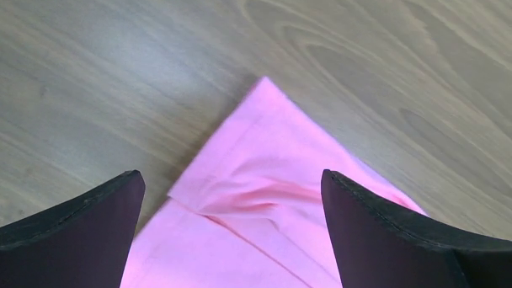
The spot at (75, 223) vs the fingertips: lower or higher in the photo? Lower.
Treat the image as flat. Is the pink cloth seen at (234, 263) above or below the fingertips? Below.
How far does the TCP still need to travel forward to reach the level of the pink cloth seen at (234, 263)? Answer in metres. 0.008 m.
